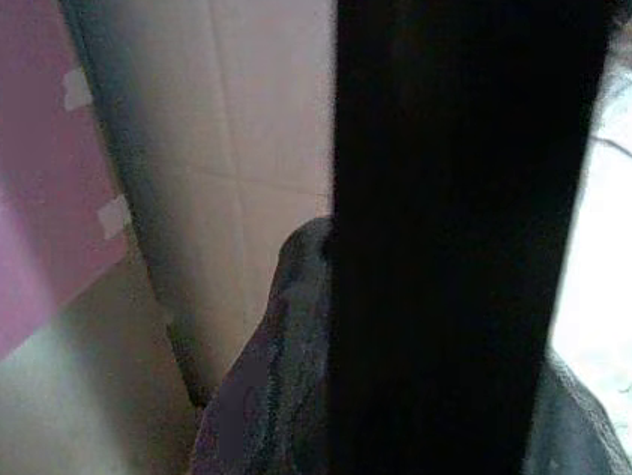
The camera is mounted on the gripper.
> what is distance of the point at column 45, row 379 to the camera
Report lengths in metres. Leave out the unit.
0.610
> Say the depth of the point at column 497, row 18. Report lengths in metres. Leave out the unit.
0.046
> Can you tell me whether the point at column 242, row 2 or the point at column 424, row 188 is closer to the camera?
point at column 424, row 188
> i need the depth for the point at column 258, row 20
Report lengths in metres. Leave out the unit.
0.581
> Compute the depth of the point at column 39, row 18 in camera coordinates. Report lengths in metres. Leave out the unit.
0.541
> What's the camera depth reading for the point at column 270, row 456 in metres? Leave out the unit.
0.059
> Estimate the real-world distance between the point at column 424, row 188 and the point at column 270, row 456. Report lengths in metres. Leave out the unit.
0.030
> Find the distance between the point at column 45, row 379 and the point at column 258, row 20. Report lengths in metres. Leave out the unit.
0.405
